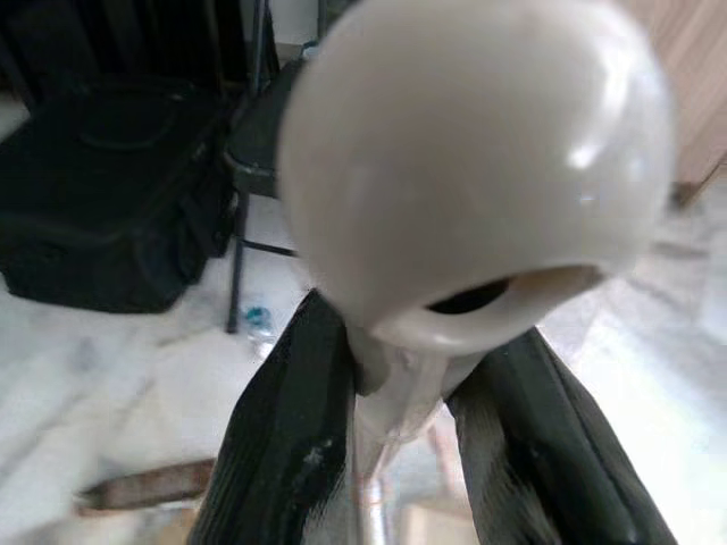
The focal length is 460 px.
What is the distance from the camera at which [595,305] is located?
3.471 feet

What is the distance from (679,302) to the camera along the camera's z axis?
42.91 inches

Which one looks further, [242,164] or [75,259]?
[75,259]

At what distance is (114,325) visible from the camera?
35.57 inches

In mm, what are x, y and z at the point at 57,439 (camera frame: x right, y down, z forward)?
(-533, 289, 782)

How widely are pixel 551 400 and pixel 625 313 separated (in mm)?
1139

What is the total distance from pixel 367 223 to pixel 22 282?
106.2cm

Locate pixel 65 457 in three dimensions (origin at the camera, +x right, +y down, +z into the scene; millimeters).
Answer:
(-510, 313, 769)

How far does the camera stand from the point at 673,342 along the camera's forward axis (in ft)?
3.316

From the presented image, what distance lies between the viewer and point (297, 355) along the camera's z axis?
6.7 cm

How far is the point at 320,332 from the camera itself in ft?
0.233

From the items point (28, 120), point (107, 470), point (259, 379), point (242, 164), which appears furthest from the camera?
point (28, 120)

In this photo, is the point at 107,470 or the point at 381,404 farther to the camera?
the point at 107,470

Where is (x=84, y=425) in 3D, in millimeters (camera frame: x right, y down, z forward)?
(-495, 269, 797)

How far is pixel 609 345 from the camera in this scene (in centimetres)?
98.7

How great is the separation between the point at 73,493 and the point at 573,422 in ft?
2.989

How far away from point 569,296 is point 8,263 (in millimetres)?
1049

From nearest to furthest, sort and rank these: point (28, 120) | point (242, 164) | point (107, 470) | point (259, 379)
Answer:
point (259, 379) → point (242, 164) → point (107, 470) → point (28, 120)

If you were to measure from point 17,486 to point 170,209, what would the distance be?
51.3 cm

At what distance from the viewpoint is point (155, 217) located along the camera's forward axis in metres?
0.810

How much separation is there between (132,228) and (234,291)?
207 millimetres

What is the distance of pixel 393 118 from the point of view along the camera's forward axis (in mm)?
58
